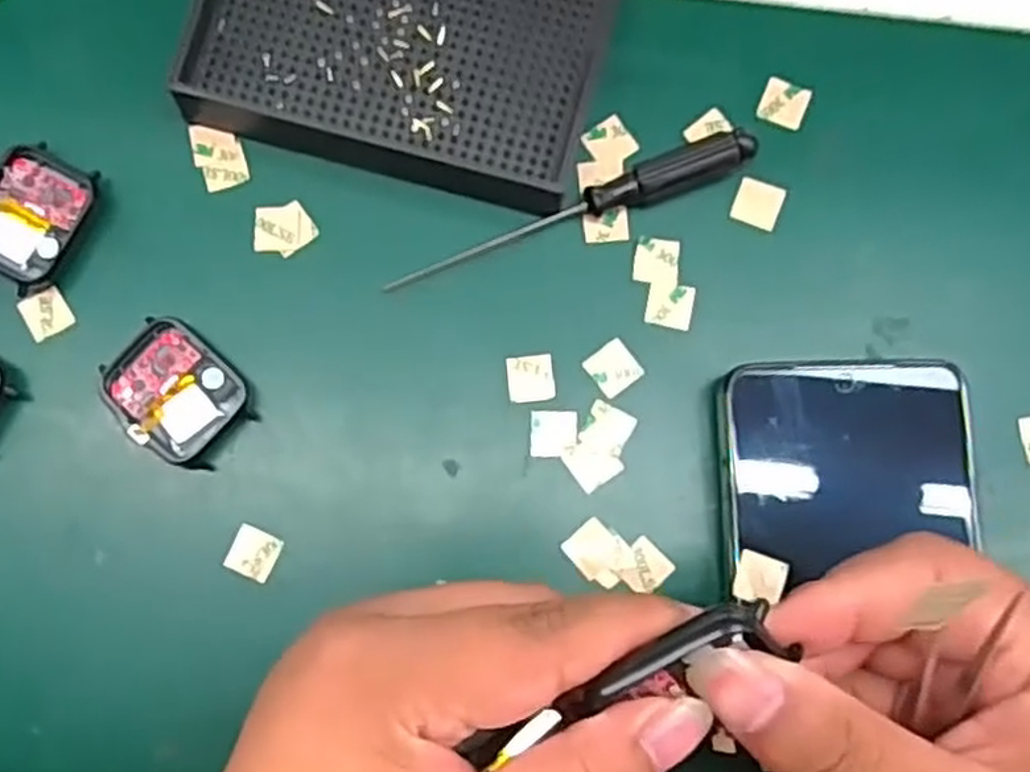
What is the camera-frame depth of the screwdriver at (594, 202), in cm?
31.2
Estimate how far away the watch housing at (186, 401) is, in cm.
30.9
